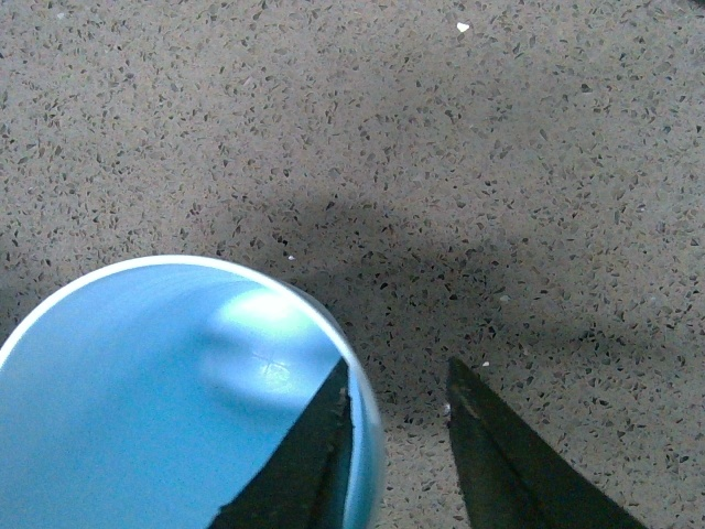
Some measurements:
[INFO] the spot at x=548, y=131 rearward offset from the spot at x=541, y=471: 0.08 m
[INFO] the spot at x=657, y=192–the spot at x=548, y=131 distance: 0.04 m
[INFO] camera-to-spot at x=63, y=226 distance: 0.17 m
[INFO] d(the spot at x=541, y=471, the spot at x=655, y=176): 0.13 m
